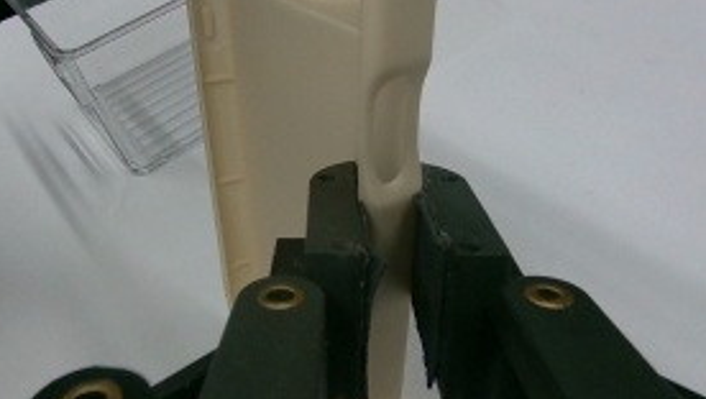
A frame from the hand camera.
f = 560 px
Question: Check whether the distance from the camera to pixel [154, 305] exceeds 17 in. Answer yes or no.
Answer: no

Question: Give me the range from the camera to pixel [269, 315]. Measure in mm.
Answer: 65 mm

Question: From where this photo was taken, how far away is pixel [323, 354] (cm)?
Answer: 6 cm

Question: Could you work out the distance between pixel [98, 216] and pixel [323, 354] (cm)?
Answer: 23 cm

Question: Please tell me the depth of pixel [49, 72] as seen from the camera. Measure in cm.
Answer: 35 cm

